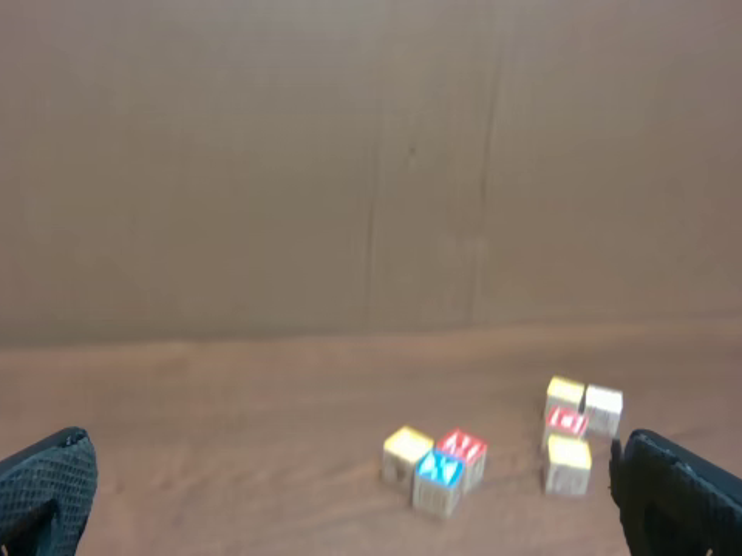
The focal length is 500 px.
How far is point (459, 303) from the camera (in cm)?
68.4
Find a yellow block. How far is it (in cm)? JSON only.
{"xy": [407, 445], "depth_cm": 39.8}
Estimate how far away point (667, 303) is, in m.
0.746
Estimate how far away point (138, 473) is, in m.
0.398
